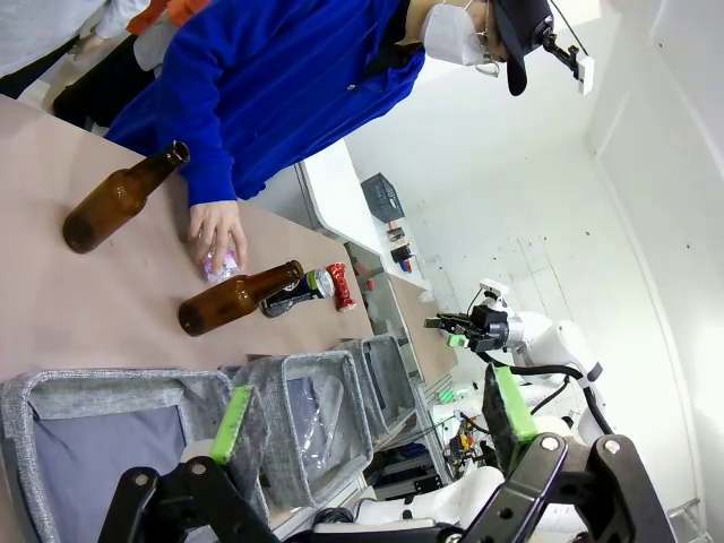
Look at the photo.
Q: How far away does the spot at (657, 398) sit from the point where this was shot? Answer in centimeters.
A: Close to 283.5 centimeters.
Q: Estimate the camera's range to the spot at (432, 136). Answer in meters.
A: Depth: 2.738 meters.
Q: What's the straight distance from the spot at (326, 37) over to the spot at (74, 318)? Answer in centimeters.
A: 54.3 centimeters or so.
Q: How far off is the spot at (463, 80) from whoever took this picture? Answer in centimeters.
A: Roughly 222.8 centimeters.
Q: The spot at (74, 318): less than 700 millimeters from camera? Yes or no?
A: yes
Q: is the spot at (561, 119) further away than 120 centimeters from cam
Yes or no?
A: yes
